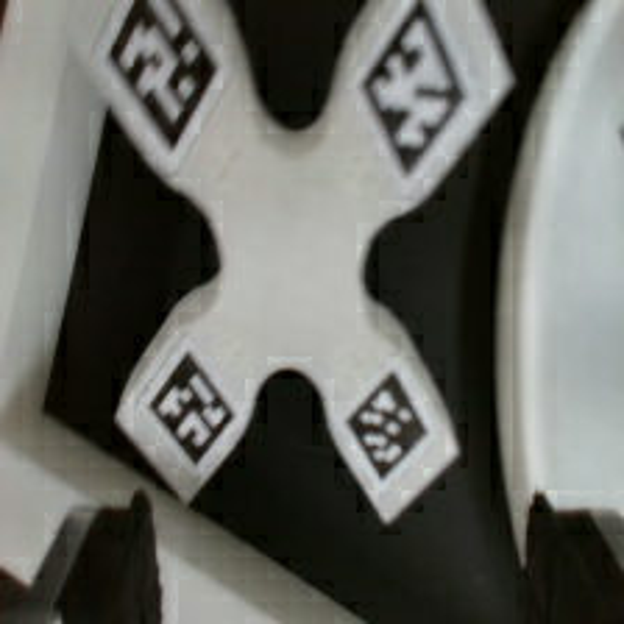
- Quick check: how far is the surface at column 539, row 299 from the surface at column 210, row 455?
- 0.117m.
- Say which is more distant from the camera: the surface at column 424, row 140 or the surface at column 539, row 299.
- The surface at column 539, row 299.
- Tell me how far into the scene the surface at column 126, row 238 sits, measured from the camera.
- 0.162m.
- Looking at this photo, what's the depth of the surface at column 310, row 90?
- 0.165m.
